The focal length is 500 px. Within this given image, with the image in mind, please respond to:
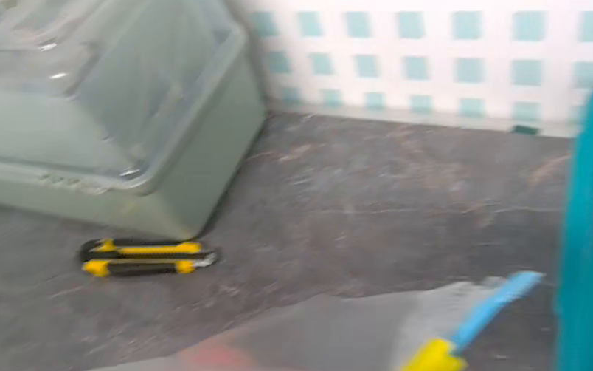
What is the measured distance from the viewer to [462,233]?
44.8cm

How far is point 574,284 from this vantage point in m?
0.278

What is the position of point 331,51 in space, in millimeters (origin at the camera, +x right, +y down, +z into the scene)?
(46, -146, 601)

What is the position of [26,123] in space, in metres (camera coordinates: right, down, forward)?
(-0.232, -0.048, 0.482)

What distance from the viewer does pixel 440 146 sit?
1.718 feet

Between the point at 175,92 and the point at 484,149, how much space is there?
311 mm

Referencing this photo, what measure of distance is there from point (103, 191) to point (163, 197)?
51 mm

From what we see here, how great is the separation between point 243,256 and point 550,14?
0.371 meters

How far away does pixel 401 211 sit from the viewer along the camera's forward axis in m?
0.488

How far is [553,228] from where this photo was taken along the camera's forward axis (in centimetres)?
41.9

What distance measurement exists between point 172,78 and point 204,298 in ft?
0.647

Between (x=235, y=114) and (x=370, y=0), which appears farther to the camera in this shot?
(x=235, y=114)

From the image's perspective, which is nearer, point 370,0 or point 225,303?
point 225,303

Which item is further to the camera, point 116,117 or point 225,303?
point 225,303

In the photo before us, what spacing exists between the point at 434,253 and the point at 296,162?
0.665 feet

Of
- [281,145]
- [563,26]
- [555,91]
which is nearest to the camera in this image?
[563,26]

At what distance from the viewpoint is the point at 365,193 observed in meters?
0.518

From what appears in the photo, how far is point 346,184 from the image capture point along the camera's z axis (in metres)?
0.536

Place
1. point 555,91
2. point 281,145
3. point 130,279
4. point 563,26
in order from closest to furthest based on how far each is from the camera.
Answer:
point 563,26 < point 555,91 < point 130,279 < point 281,145

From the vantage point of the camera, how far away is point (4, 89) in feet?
1.511

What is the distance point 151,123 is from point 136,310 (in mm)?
178

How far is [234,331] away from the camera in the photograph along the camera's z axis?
1.512 feet

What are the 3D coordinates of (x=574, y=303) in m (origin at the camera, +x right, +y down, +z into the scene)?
(0.166, 0.065, 0.270)
